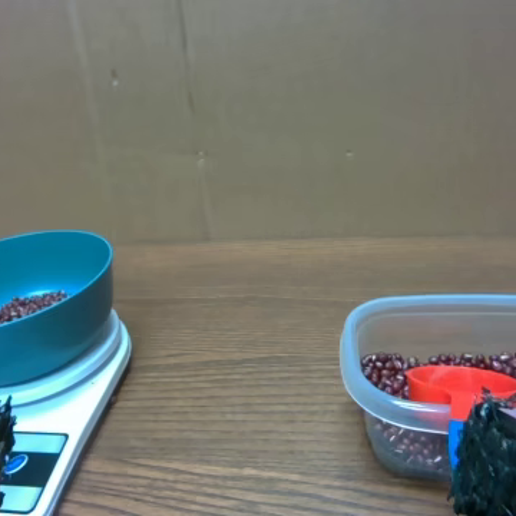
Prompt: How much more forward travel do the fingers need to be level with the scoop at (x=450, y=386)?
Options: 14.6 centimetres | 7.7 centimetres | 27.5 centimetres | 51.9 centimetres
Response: 14.6 centimetres

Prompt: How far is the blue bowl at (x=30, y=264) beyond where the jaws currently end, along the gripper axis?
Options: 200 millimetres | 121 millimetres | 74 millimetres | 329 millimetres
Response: 329 millimetres

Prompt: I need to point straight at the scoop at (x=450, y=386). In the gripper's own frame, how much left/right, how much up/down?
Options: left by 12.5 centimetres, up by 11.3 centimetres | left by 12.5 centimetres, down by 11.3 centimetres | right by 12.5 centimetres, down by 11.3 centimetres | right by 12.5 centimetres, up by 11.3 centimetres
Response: right by 12.5 centimetres, down by 11.3 centimetres

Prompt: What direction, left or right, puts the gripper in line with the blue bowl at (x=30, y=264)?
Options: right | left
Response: left

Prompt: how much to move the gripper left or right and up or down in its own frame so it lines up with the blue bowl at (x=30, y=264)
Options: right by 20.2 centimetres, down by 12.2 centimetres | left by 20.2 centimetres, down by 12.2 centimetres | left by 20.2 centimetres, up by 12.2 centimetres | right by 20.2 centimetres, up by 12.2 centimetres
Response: left by 20.2 centimetres, down by 12.2 centimetres

